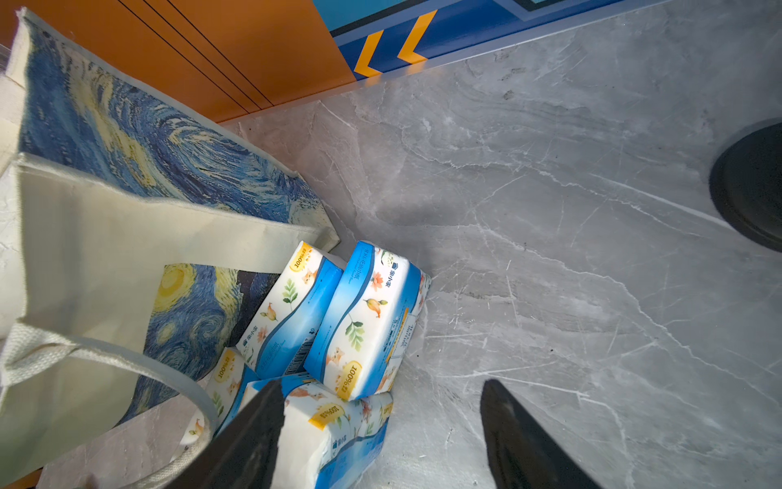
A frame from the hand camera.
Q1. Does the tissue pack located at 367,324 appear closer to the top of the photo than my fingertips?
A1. Yes.

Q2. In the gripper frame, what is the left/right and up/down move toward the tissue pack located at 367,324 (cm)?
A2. 1.6 cm to the left, then 9.4 cm down.

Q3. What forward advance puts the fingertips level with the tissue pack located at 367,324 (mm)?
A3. 133 mm.

